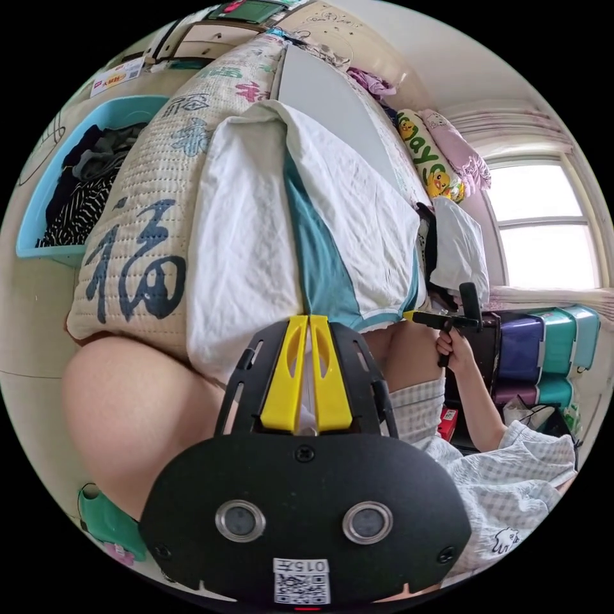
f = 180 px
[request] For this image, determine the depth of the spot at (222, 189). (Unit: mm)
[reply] Around 119 millimetres.
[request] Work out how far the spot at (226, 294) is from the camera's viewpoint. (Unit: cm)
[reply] Maybe 12.8 centimetres.
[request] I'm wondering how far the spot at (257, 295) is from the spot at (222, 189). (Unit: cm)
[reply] Roughly 9.7 centimetres in a straight line.
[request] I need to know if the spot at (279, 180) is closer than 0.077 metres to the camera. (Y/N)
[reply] N
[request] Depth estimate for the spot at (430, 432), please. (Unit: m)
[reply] It's 0.320 metres away.
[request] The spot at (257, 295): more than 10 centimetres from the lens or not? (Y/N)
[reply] Y
